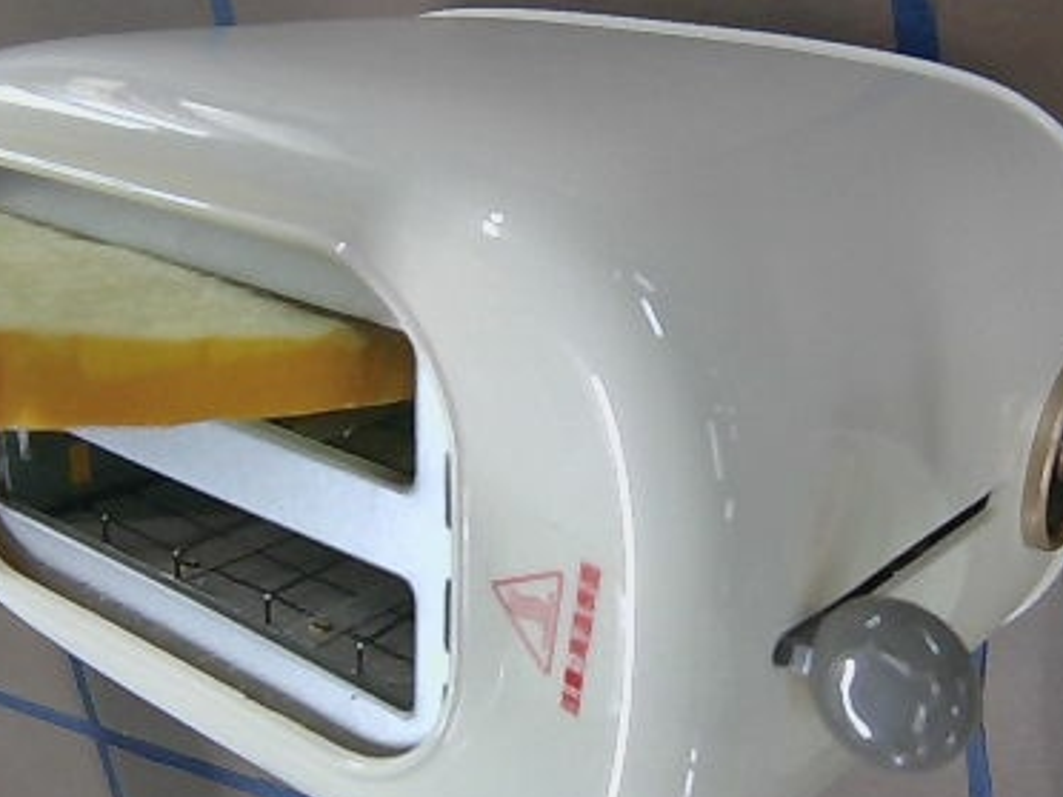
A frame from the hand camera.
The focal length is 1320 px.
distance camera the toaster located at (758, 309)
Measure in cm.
19 centimetres.
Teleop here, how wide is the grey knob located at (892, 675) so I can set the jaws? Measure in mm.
22 millimetres.
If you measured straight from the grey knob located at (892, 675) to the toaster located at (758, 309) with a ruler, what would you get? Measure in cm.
5 centimetres.
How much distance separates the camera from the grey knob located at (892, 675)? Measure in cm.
17 centimetres.
